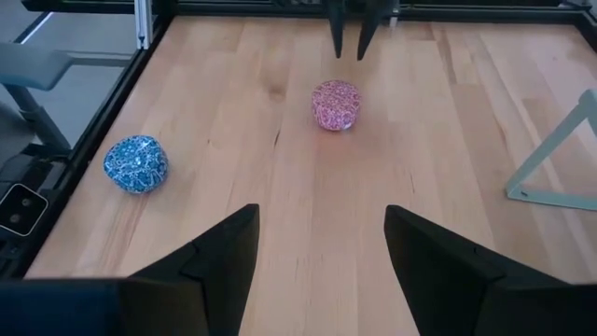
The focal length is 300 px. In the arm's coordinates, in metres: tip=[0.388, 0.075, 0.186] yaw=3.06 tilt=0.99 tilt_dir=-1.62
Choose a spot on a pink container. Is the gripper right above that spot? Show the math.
Pink container: at (337, 97)
Where the gripper would land: (318, 317)
Error right in the picture: about 0.031 m
Error up in the picture: about 0.240 m
Picture right, in the arm's axes = (cos(yaw), sin(yaw)) = (cos(3.06), sin(3.06)) = (-0.997, 0.082)
Picture up, in the arm's axes = (-sin(yaw), cos(yaw)) = (-0.082, -0.997)
Move = error right * picture right + error up * picture up = 0.031 * (-0.997, 0.082) + 0.240 * (-0.082, -0.997) = (-0.051, -0.237) m
Target = tip + move = (0.388, 0.075) + (-0.051, -0.237) = (0.337, -0.162) m
Length of the move = sqrt((-0.051)^2 + (-0.237)^2) = 0.242 m
Lined up (within 0.02 m)? 0.242 >= 0.02, so no
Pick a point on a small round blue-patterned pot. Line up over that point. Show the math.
Small round blue-patterned pot: at (135, 161)
Where the gripper would land: (318, 317)
Error right in the picture: about -0.192 m
Error up in the picture: about 0.145 m
Picture right, in the arm's axes = (cos(yaw), sin(yaw)) = (cos(3.06), sin(3.06)) = (-0.997, 0.082)
Picture up, in the arm's axes = (-sin(yaw), cos(yaw)) = (-0.082, -0.997)
Move = error right * picture right + error up * picture up = -0.192 * (-0.997, 0.082) + 0.145 * (-0.082, -0.997) = (0.180, -0.160) m
Target = tip + move = (0.388, 0.075) + (0.180, -0.160) = (0.568, -0.085) m
Length of the move = sqrt(0.180^2 + (-0.160)^2) = 0.241 m
Already lined up (within 0.02 m)? 0.241 >= 0.02, so no
